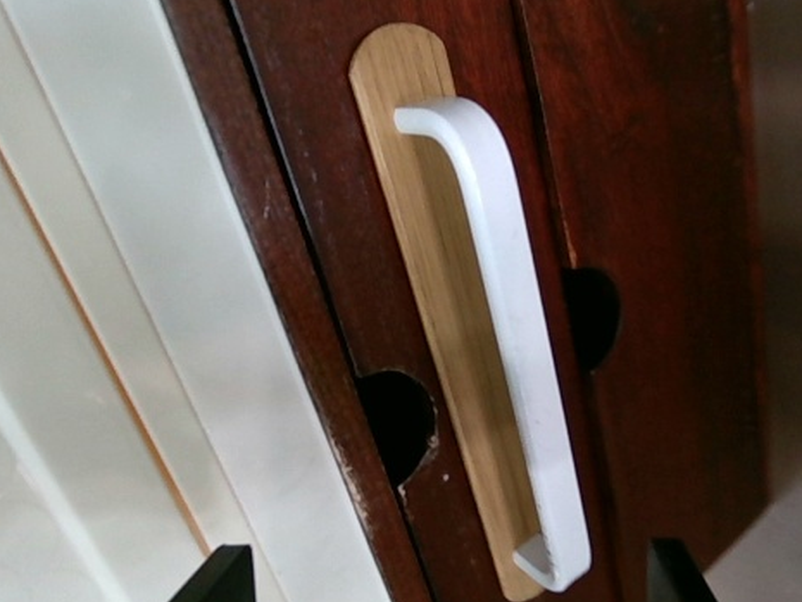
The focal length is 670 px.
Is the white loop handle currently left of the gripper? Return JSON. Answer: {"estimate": false}
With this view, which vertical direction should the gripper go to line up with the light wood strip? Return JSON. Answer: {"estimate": "up"}
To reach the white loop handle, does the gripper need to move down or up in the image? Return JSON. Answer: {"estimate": "up"}
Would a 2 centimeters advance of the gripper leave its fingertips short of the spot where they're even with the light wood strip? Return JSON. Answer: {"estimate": true}
